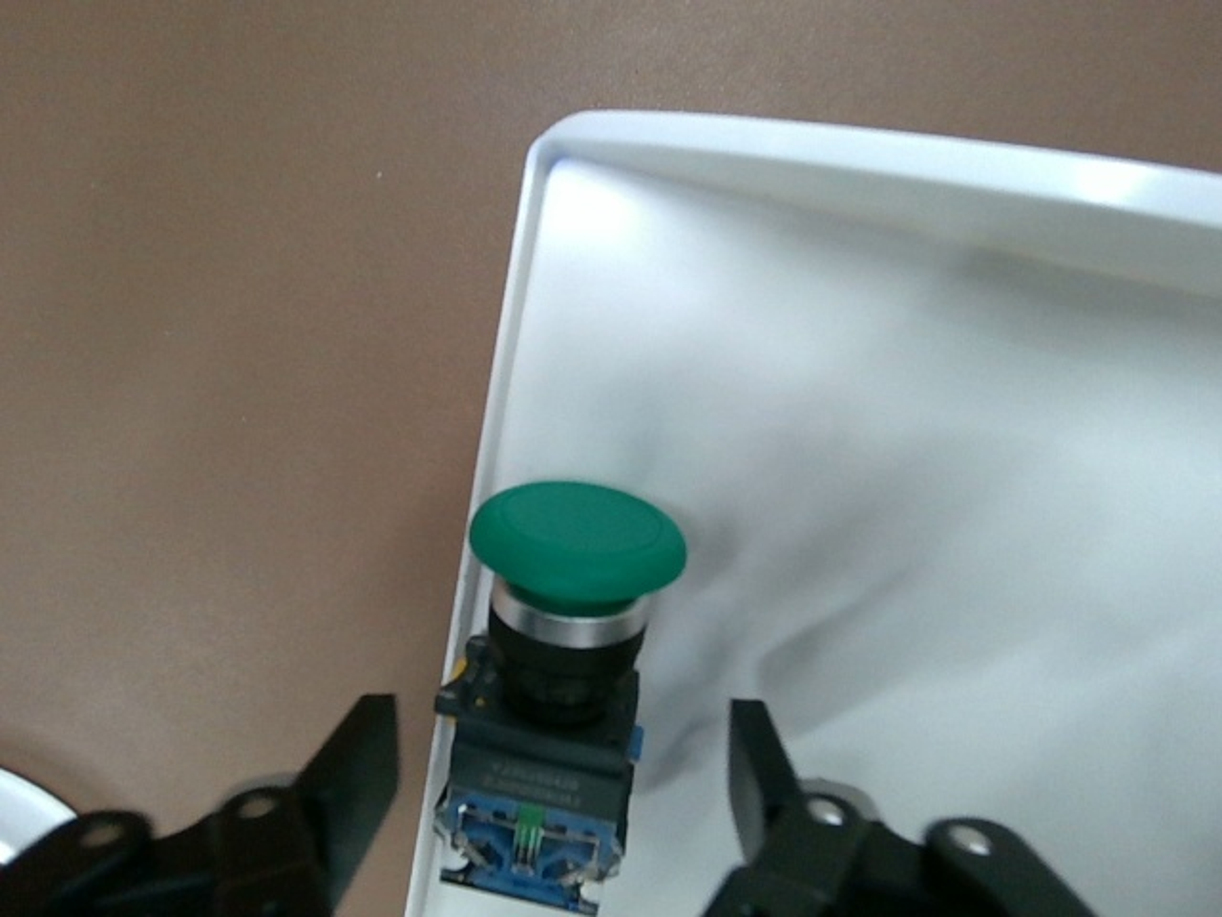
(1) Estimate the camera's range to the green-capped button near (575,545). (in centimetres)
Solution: 12.4
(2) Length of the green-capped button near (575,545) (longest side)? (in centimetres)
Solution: 3.7
